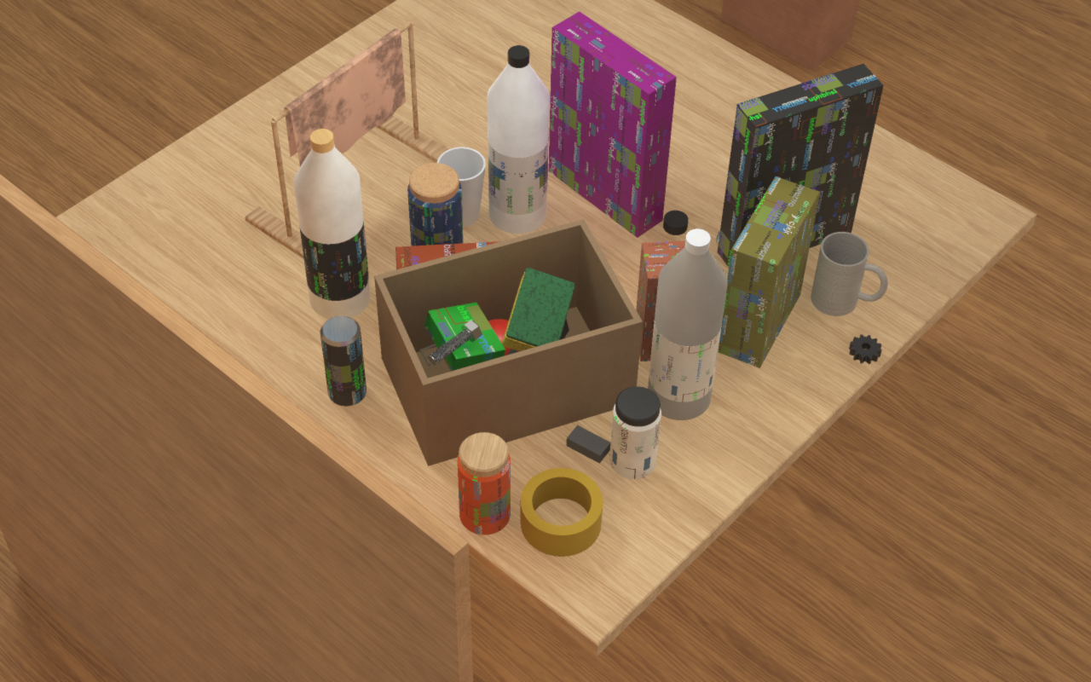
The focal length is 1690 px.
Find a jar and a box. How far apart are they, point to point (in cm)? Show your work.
Jar: pixel (435, 205), depth ≈ 238.0 cm
Box: pixel (767, 271), depth ≈ 221.9 cm
Offset across the image ≈ 45.8 cm
Depth offset = 238.0 - 221.9 = 16.1 cm
Total distance = √(offset across the image² + depth offset²) = √(45.8² + 16.1²) = 48.5 cm
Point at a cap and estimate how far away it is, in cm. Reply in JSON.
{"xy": [675, 222], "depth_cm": 252.3}
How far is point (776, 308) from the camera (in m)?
2.312
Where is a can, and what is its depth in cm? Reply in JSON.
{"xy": [343, 361], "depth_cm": 222.9}
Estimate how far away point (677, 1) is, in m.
4.037
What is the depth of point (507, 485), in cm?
211.5
